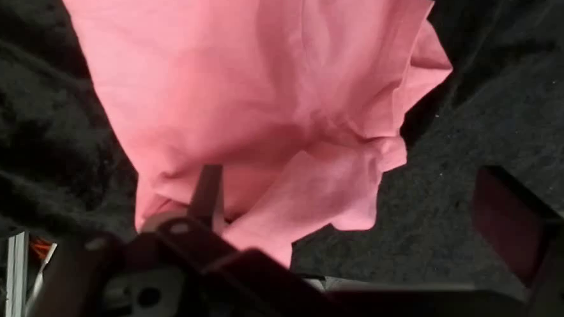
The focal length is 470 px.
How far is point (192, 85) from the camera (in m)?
0.248
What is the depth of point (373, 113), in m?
0.261
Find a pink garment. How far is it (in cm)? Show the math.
Pixel: (215, 56)
Endpoints: (104, 110), (432, 6)
Size in the image = √((432 − 104)² + (110 − 6)²) = 344 px
True size ≈ 18.7 cm
Distance = focal length × true size / size in the image = 470 × 18.7 / 344 = 25.5 cm
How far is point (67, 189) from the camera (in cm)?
28.3
